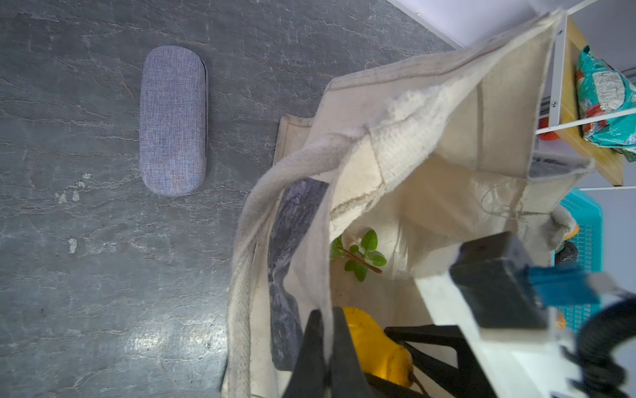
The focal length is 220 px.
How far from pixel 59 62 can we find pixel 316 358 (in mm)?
364

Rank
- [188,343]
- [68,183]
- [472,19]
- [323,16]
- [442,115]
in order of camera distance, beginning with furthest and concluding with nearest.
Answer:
[472,19] > [323,16] > [188,343] > [68,183] > [442,115]

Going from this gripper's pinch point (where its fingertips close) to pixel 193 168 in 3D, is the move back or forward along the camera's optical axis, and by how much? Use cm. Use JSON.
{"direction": "forward", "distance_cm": 15.3}

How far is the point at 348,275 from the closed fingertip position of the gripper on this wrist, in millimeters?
237

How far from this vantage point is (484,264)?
0.095 meters

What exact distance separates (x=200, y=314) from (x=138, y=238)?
0.364 ft

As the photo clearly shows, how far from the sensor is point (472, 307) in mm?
102

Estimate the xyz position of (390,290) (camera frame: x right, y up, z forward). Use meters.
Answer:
(0.096, -0.122, 0.311)

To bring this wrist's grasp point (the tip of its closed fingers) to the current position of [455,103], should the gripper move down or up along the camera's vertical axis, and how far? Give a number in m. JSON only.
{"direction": "up", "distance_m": 0.084}

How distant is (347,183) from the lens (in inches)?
3.35

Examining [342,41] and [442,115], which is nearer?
[442,115]

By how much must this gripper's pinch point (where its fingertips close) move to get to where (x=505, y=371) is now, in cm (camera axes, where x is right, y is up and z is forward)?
(8.4, -2.3, 0.7)

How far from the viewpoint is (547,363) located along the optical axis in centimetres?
9.5

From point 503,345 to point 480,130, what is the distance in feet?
0.357

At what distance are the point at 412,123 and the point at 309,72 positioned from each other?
0.319 meters

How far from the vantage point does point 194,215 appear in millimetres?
276

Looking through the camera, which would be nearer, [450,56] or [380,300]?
[450,56]

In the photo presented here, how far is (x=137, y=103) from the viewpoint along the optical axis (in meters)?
0.258

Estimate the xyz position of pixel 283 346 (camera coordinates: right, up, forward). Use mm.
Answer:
(-20, -74, 118)

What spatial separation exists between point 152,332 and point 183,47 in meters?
0.322

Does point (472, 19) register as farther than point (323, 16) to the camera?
Yes

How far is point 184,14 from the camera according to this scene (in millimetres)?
283

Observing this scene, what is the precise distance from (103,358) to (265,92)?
0.347 m

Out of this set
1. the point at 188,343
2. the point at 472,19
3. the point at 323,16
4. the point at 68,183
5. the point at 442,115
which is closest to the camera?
the point at 442,115

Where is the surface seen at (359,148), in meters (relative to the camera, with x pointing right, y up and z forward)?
(0.013, 0.016, 0.079)

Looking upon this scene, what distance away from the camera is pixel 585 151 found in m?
0.387

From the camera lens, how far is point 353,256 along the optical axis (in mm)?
318
